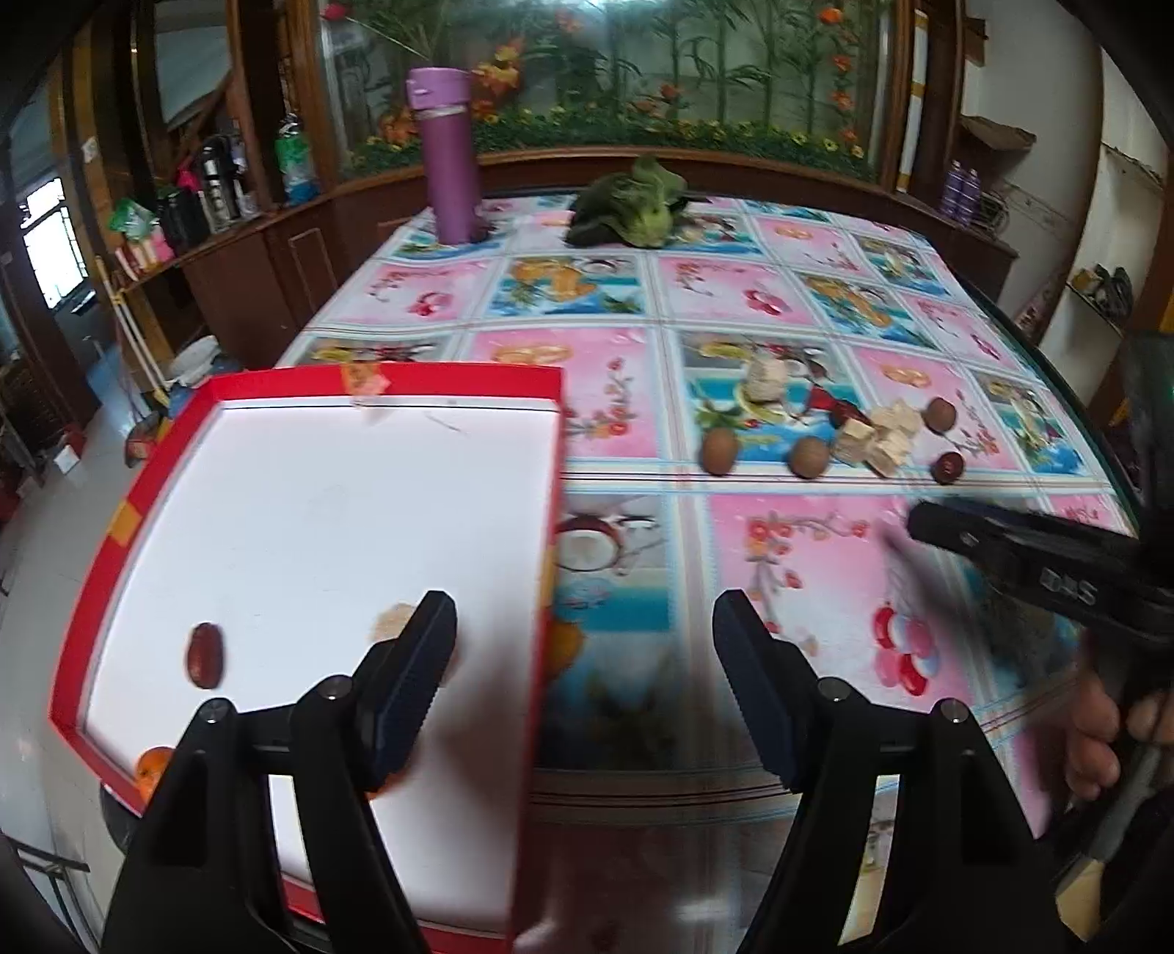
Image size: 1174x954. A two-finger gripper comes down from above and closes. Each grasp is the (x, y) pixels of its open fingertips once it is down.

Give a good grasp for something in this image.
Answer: [[723, 382], [805, 398]]

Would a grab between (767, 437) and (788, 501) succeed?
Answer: No

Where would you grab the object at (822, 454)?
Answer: [[770, 447], [841, 485]]

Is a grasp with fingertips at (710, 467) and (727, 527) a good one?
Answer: No

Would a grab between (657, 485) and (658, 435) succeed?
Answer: No

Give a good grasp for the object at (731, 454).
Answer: [[676, 467], [761, 456]]

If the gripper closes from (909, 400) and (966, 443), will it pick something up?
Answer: Yes

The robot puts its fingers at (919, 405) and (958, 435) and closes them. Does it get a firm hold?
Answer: Yes

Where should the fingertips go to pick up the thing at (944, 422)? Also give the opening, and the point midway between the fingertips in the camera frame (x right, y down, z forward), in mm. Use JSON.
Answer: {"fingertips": [[924, 404], [950, 440]], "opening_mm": 35, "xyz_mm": [243, -43, 237]}

